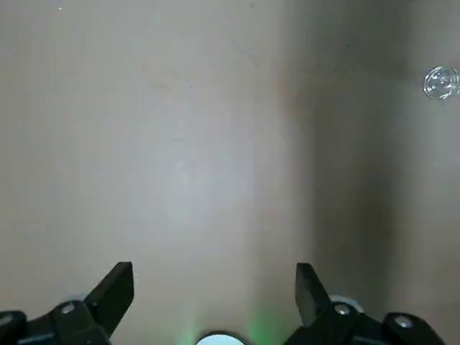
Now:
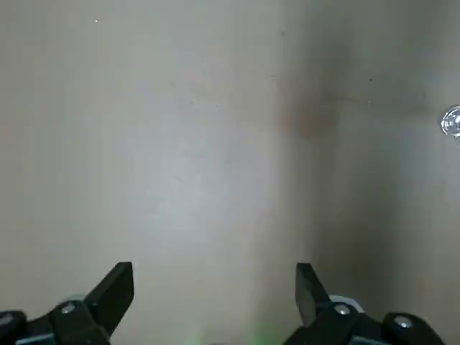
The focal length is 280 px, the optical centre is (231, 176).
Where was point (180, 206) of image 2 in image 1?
[166, 193]
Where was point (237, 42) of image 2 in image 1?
[207, 20]
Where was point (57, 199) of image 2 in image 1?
[43, 196]
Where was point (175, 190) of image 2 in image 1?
[159, 178]
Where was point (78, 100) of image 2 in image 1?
[53, 94]
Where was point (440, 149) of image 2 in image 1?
[426, 113]
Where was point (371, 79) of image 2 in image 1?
[348, 46]
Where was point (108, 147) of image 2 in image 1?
[88, 139]
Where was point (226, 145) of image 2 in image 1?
[205, 127]
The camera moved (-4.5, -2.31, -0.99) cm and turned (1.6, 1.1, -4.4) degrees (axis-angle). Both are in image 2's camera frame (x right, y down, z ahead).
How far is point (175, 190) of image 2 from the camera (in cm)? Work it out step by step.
Match in image 1: (159, 178)
Lens distortion: small
Corrected for the turn = (159, 178) rotated by (-1.6, -1.1, 4.4) degrees = (153, 180)
Disparity in x = 153 - 175 = -22 px
Pixels from centre = 153 - 231 = -78 px
Depth = (focal length × move right - pixels from centre × move ahead) / disparity = (280 × (-4.5) - (-78) × (-0.99)) / (-22) = (-1260 - 77.22) / (-22) = -1337.22 / (-22) = 60.8 cm
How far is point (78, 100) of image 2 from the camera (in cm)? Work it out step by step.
Match in image 1: (53, 94)
Lens distortion: small
Corrected for the turn = (53, 94) rotated by (-1.6, -1.1, 4.4) degrees = (53, 88)
Disparity in x = 53 - 78 = -25 px
Pixels from centre = 53 - 231 = -178 px
Depth = (focal length × move right - pixels from centre × move ahead) / disparity = (280 × (-4.5) - (-178) × (-0.99)) / (-25) = (-1260 - 176.22) / (-25) = -1436.22 / (-25) = 57.4 cm
